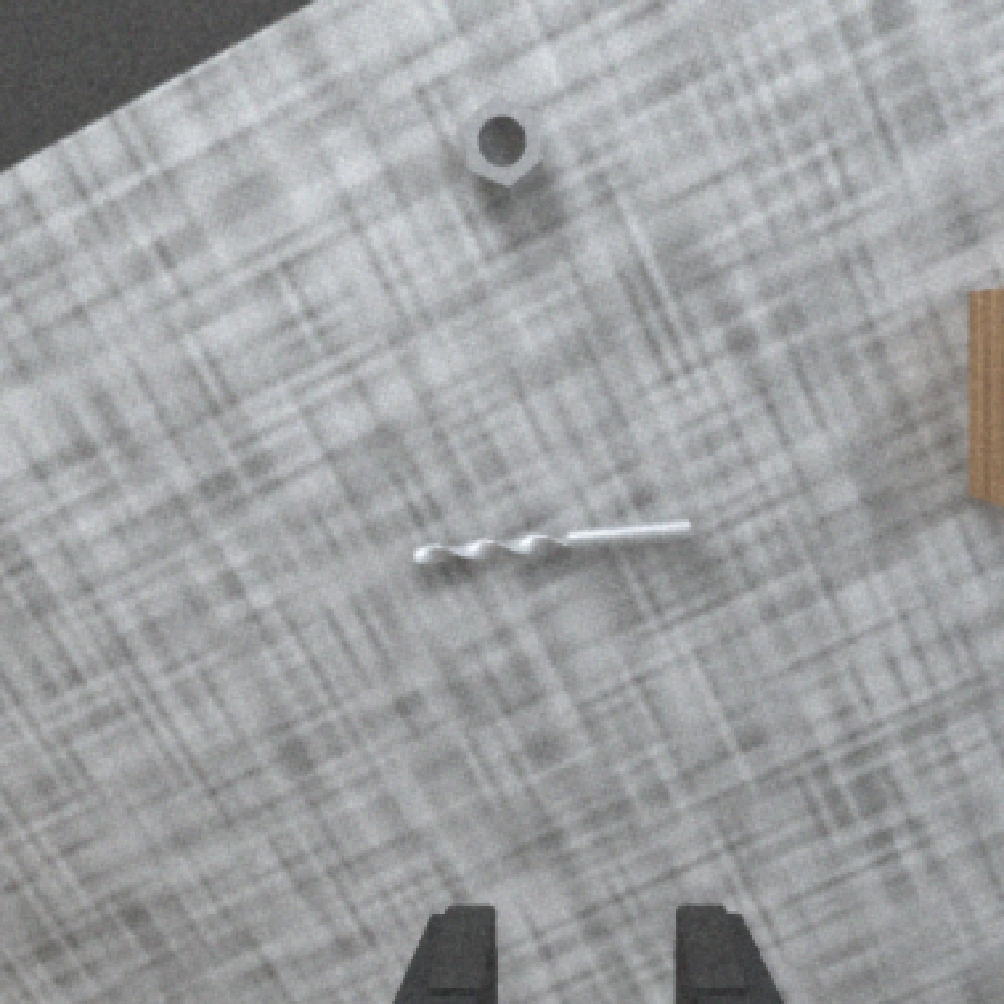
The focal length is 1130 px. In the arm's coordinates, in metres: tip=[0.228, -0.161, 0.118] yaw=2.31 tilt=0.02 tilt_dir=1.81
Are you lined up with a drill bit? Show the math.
Drill bit: pixel (565, 541)
Where the gripper would land: (567, 634)
Gap right in the image ≈ 0.000 m
Gap up in the image ≈ 0.028 m
Image right, in the arm's axes = (cos(yaw), sin(yaw)) = (cos(2.31), sin(2.31)) = (-0.674, 0.739)
Image up, in the arm's axes = (-sin(yaw), cos(yaw)) = (-0.739, -0.674)
Move = gap right · image right + gap up · image up = 0.000 · (-0.674, 0.739) + 0.028 · (-0.739, -0.674) = (-0.021, -0.019) m
Target = tip + move = (0.228, -0.161) + (-0.021, -0.019) = (0.207, -0.180) m
Distance to move = √((-0.021)² + (-0.019)²) = 0.028 m
Lined up (within 0.02 m)? 0.028 ≥ 0.02, so no
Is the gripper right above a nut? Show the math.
Nut: pixel (491, 117)
Where the gripper would land: (567, 634)
Gap right in the image ≈ -0.018 m
Gap up in the image ≈ 0.137 m
Image right, in the arm's axes = (cos(yaw), sin(yaw)) = (cos(2.31), sin(2.31)) = (-0.674, 0.739)
Image up, in the arm's axes = (-sin(yaw), cos(yaw)) = (-0.739, -0.674)
Move = gap right · image right + gap up · image up = -0.018 · (-0.674, 0.739) + 0.137 · (-0.739, -0.674) = (-0.089, -0.106) m
Target = tip + move = (0.228, -0.161) + (-0.089, -0.106) = (0.139, -0.267) m
Distance to move = √((-0.089)² + (-0.106)²) = 0.138 m
Lined up (within 0.02 m)? 0.138 ≥ 0.02, so no
